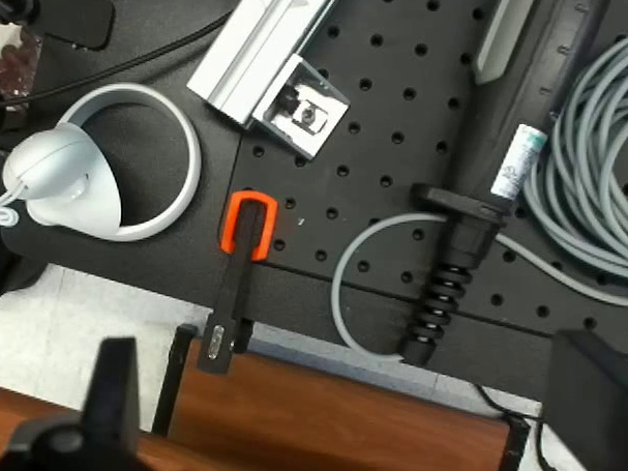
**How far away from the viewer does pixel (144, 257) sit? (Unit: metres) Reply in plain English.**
Looking through the camera, pixel (144, 257) is about 0.496 metres away.

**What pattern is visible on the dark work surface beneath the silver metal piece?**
The surface is perforated with regularly spaced rows of small round holes.

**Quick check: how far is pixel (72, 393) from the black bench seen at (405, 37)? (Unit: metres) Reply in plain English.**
Pixel (72, 393) and the black bench seen at (405, 37) are 1.028 metres apart.

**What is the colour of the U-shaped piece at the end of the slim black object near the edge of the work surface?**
The U-shaped piece is bright orange.

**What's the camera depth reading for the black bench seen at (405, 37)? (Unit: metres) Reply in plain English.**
Seen from the camera, the black bench seen at (405, 37) lies at a depth of 0.477 metres.

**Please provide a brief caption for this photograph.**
Assorted items on a dark workbench

